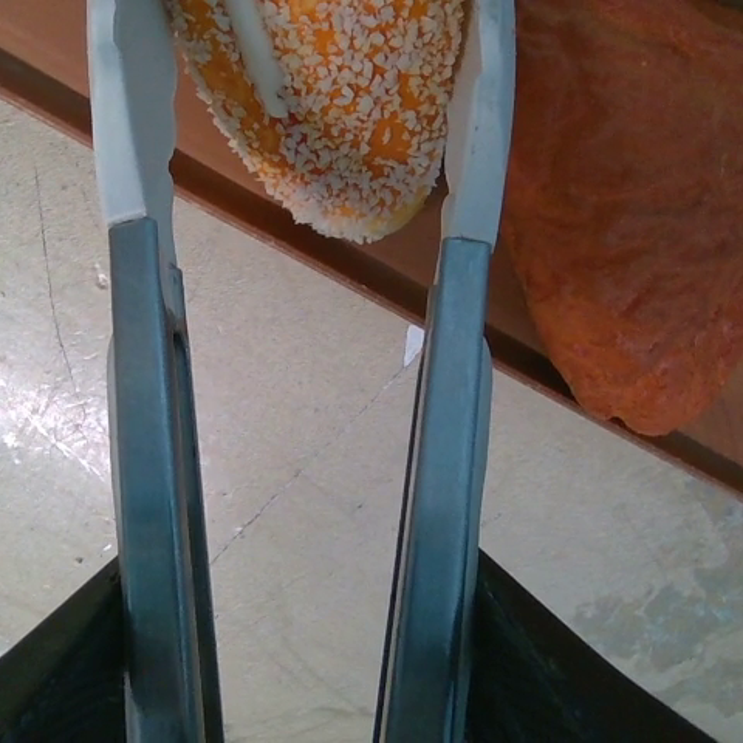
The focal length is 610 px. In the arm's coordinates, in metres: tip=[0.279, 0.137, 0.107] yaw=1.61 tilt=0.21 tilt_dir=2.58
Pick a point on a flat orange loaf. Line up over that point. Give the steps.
Flat orange loaf: pixel (632, 232)
Where the gripper would land: (263, 373)
Offset right in the picture ≈ 0.084 m
Offset up in the picture ≈ 0.047 m
Picture right, in the arm's axes = (cos(yaw), sin(yaw)) = (cos(1.61), sin(1.61)) = (-0.039, 0.999)
Picture up, in the arm's axes = (-sin(yaw), cos(yaw)) = (-0.999, -0.039)
Move = offset right · picture right + offset up · picture up = 0.084 · (-0.039, 0.999) + 0.047 · (-0.999, -0.039) = (-0.050, 0.082) m
Target = tip + move = (0.279, 0.137) + (-0.050, 0.082) = (0.229, 0.219) m
Length of the move = √((-0.050)² + 0.082²) = 0.096 m
Already lined up (within 0.02 m)? 0.096 ≥ 0.02, so no
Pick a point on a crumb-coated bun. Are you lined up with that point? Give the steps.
Crumb-coated bun: pixel (328, 149)
Where the gripper would land: (263, 373)
Offset right in the picture ≈ 0.014 m
Offset up in the picture ≈ 0.066 m
Picture right, in the arm's axes = (cos(yaw), sin(yaw)) = (cos(1.61), sin(1.61)) = (-0.039, 0.999)
Picture up, in the arm's axes = (-sin(yaw), cos(yaw)) = (-0.999, -0.039)
Move = offset right · picture right + offset up · picture up = 0.014 · (-0.039, 0.999) + 0.066 · (-0.999, -0.039) = (-0.066, 0.011) m
Target = tip + move = (0.279, 0.137) + (-0.066, 0.011) = (0.213, 0.148) m
Length of the move = √((-0.066)² + 0.011²) = 0.067 m
Lined up (within 0.02 m)? 0.067 ≥ 0.02, so no
